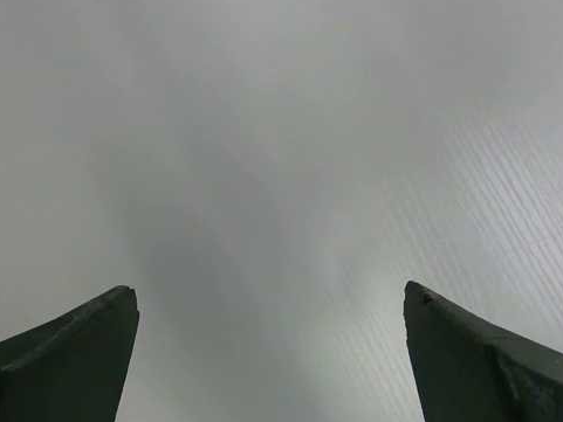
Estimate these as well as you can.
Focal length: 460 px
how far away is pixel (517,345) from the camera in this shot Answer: 9.3 cm
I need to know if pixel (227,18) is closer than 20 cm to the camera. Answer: No
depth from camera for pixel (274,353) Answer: 28.3 cm
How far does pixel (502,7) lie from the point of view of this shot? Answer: 28.7 cm
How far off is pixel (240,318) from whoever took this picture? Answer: 28.6 cm
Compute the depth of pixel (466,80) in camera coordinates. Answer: 28.5 cm
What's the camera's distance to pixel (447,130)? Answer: 28.4 cm
